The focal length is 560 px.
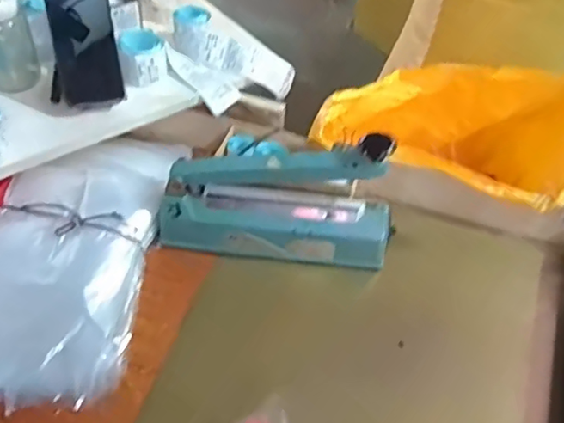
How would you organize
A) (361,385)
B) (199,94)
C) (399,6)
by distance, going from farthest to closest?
(399,6) > (199,94) > (361,385)

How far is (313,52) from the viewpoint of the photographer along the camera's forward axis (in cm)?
249.0

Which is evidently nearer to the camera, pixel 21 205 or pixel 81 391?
pixel 81 391

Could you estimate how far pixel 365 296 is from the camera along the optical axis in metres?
0.727

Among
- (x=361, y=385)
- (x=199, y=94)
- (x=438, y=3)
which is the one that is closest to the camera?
(x=361, y=385)

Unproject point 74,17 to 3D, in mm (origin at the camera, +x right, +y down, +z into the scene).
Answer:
(-270, -252, 727)

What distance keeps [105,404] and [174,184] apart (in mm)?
270

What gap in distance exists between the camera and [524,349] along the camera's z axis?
651mm

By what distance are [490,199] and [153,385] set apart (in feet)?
1.749

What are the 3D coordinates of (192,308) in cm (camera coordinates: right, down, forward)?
(-11.3, 12.2, 70.4)

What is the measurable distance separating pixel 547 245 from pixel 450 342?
0.825ft

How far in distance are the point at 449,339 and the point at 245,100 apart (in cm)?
43.9

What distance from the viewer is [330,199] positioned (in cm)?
72.3

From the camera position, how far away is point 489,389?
634 mm

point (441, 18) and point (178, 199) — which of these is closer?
point (178, 199)

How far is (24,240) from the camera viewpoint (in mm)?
689

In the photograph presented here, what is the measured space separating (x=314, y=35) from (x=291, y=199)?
74.85 inches

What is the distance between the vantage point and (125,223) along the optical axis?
2.368 feet

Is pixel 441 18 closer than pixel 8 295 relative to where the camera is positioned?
No

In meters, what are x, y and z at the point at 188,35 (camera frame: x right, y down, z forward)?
(-0.140, -0.264, 0.841)

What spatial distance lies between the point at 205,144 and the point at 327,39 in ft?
5.731

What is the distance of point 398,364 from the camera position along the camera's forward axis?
2.236 ft

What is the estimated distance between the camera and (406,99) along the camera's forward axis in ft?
3.158
